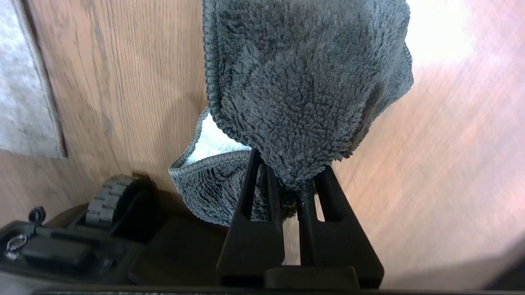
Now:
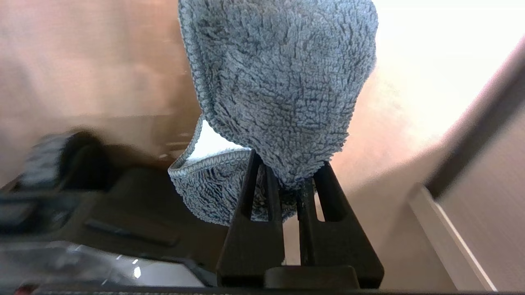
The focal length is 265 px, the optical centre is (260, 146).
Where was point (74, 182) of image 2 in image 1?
[126, 225]
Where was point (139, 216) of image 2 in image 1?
[174, 275]
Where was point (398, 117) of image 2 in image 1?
[450, 216]
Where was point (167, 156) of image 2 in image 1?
hidden
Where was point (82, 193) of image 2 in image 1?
[131, 242]
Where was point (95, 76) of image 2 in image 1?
[164, 134]
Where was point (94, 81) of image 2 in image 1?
[162, 138]
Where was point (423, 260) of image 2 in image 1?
out of view
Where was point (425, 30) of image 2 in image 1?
[489, 139]
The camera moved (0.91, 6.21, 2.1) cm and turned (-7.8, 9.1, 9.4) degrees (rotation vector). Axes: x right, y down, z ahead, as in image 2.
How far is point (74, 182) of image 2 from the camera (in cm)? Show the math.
Match in image 1: (126, 225)
Lens distortion: small
Corrected for the turn = (126, 225) rotated by (7.8, -9.1, -9.4) degrees = (88, 218)
Shift in y = 218 − 182 = 36 px
Pixels from centre = 218 − 146 = 72 px
Depth = (focal length × move down − pixels from centre × move ahead) / shift = (265 × 6.21 − 72 × 2.1) / 36 = (1645.65 − 151.2) / 36 = 1494.45 / 36 = 41.5 cm
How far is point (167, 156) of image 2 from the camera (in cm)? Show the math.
Match in image 1: hidden, so can't triangulate
Depth by eye ≈ 53.4 cm
